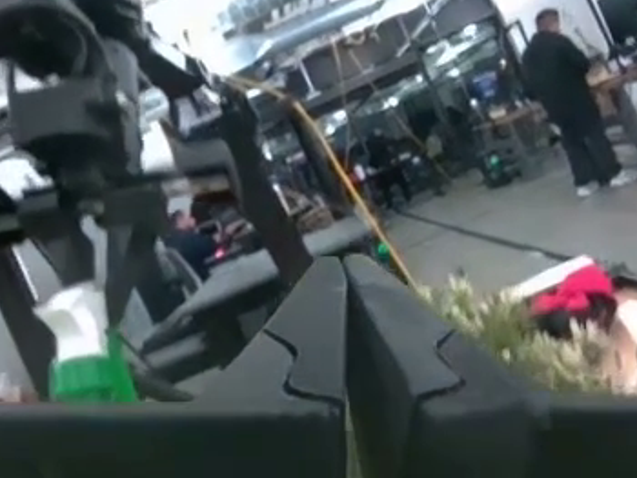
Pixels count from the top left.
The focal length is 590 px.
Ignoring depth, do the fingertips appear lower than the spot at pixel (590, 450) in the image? no
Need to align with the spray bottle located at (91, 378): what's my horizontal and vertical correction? left 10.5 cm, down 13.5 cm
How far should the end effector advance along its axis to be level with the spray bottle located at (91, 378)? 13.7 cm
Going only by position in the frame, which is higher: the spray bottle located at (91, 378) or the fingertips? the fingertips
